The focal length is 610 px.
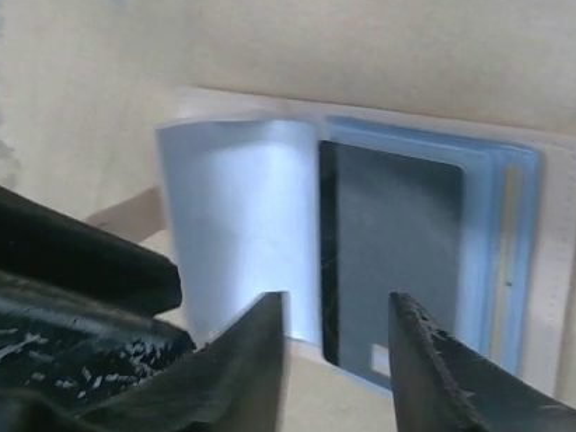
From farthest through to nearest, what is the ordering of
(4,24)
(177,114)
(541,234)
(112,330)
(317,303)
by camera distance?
(4,24), (177,114), (317,303), (541,234), (112,330)

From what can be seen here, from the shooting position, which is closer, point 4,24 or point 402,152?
point 402,152

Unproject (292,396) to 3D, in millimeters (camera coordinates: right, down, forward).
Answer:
(2, 79, 269)

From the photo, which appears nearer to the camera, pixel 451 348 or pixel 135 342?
pixel 451 348

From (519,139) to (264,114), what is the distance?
98 millimetres

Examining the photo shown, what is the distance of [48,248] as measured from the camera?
6.06 inches

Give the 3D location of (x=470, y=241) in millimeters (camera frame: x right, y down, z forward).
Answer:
(57, 8, 185)

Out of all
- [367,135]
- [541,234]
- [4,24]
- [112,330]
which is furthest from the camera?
[4,24]

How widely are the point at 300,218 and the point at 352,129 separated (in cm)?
3.9

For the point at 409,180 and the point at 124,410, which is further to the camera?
the point at 409,180

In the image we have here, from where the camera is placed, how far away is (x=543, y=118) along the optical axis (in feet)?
0.532

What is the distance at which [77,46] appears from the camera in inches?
11.57

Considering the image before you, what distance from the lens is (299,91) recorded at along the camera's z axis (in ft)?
0.707

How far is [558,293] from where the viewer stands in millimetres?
174

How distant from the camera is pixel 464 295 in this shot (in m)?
0.191

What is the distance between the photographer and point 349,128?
0.668 ft

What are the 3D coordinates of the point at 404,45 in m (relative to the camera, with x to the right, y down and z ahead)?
(0.036, -0.052, 0.183)

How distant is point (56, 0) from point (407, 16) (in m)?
0.188

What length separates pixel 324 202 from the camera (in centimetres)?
21.2

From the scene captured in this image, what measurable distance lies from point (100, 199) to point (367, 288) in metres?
0.168

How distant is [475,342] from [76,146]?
22.4 centimetres

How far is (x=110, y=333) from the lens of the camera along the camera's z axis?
129 mm

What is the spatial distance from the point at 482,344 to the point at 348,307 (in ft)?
0.163
